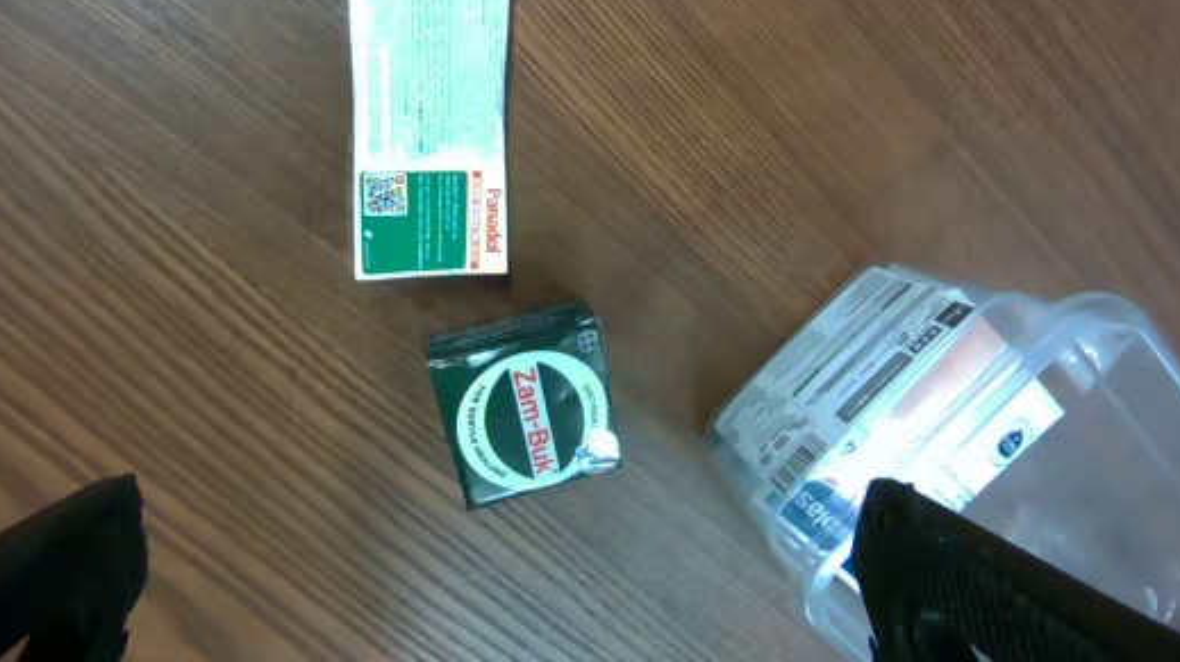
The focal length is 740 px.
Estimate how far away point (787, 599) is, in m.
0.34
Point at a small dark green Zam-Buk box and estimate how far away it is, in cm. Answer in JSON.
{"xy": [519, 369], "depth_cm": 25.7}
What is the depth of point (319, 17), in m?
0.25
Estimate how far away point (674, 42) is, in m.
0.27
